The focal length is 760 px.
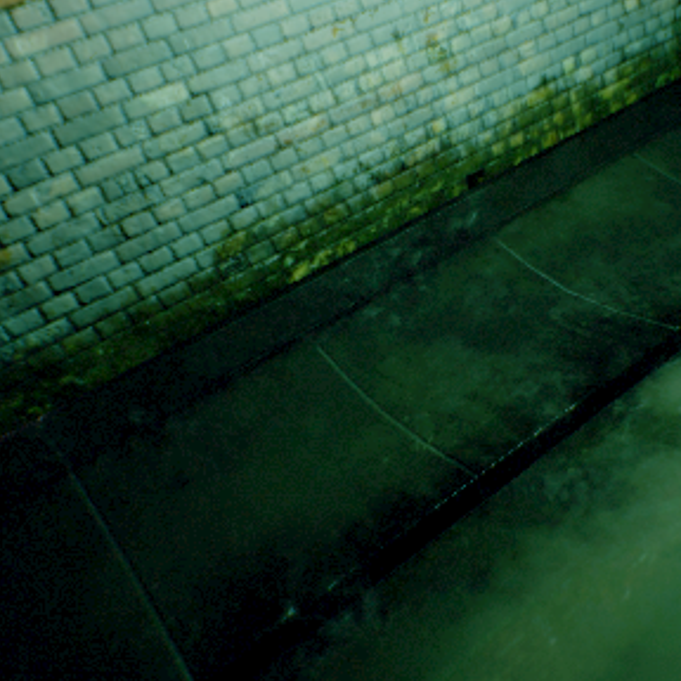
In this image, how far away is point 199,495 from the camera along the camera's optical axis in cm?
342

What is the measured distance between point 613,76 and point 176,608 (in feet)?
13.4

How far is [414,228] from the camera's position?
4215mm

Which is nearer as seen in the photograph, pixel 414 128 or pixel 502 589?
pixel 502 589

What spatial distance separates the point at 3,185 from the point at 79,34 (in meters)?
0.71

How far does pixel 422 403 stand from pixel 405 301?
73 centimetres

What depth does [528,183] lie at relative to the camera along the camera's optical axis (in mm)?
4510

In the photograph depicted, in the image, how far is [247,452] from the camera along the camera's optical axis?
354 cm

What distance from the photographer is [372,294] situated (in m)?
4.18

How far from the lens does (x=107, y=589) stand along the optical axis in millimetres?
3162

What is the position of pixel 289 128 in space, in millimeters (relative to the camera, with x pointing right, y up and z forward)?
(-228, 1066, 3887)

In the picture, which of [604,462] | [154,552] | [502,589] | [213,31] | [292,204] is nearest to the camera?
[502,589]

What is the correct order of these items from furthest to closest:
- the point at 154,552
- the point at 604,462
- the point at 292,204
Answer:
the point at 292,204, the point at 154,552, the point at 604,462

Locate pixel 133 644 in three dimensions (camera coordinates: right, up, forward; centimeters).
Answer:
(-73, -111, 289)

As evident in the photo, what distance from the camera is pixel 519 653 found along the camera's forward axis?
7.63ft

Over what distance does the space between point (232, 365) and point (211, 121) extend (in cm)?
118

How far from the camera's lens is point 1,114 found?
3.33 meters

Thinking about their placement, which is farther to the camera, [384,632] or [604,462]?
[604,462]

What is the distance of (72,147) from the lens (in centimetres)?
348

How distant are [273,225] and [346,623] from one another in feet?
6.70

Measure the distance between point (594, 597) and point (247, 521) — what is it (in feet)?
4.86

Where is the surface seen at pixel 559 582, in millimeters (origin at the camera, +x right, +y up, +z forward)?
(759, -830, 2506)

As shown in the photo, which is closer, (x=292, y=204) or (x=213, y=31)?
(x=213, y=31)
